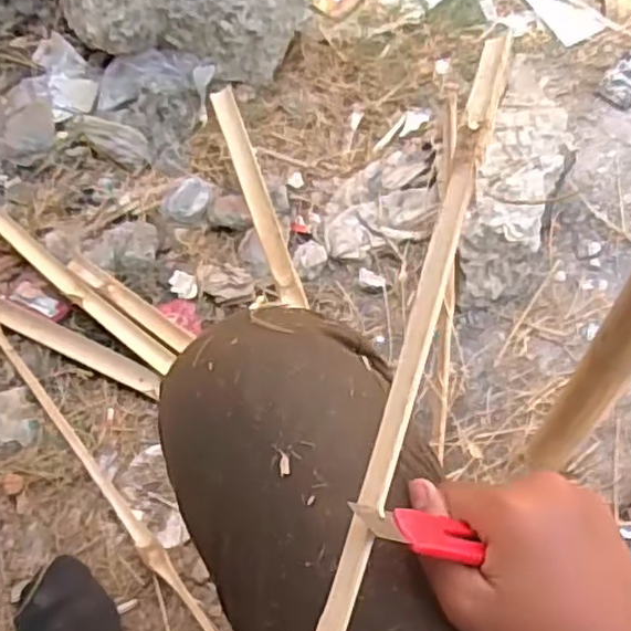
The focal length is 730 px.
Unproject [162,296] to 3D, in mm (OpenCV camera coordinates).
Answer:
(-197, -21, 952)

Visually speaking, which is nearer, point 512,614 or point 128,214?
point 512,614

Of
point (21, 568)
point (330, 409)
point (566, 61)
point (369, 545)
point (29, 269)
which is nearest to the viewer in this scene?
point (369, 545)

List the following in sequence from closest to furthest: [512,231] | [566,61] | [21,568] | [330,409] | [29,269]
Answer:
[330,409] → [21,568] → [512,231] → [29,269] → [566,61]

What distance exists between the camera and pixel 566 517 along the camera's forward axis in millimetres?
309

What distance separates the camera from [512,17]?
3.850ft

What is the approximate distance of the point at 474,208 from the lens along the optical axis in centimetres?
89.0

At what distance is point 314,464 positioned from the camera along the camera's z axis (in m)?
0.342

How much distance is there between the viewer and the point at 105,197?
1033 mm

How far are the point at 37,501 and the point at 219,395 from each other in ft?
1.833

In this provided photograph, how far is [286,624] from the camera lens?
336mm

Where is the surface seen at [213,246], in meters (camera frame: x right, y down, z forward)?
(-0.135, -0.087, 0.988)

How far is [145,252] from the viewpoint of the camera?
966 mm

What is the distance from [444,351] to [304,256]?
0.249 metres

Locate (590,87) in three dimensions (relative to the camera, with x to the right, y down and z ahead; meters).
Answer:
(0.398, -0.323, 1.110)

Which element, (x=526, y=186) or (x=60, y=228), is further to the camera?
(x=60, y=228)

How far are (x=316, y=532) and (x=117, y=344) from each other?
0.639 metres

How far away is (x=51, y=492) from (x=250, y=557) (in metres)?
0.551

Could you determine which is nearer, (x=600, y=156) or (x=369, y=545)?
(x=369, y=545)

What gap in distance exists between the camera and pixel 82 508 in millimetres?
809

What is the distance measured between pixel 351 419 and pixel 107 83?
2.912 ft

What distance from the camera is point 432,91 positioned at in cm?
111.0

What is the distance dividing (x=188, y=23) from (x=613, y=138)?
606 millimetres
